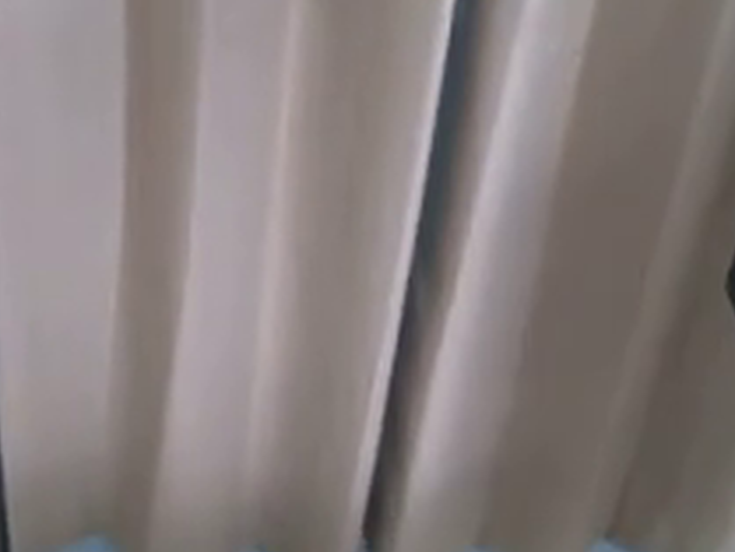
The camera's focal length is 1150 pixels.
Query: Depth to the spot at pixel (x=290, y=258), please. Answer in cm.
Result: approx. 112.2cm
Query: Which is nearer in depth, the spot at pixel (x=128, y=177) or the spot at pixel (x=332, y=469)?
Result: the spot at pixel (x=128, y=177)
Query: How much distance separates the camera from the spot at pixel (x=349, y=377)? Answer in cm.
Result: approx. 116.2cm
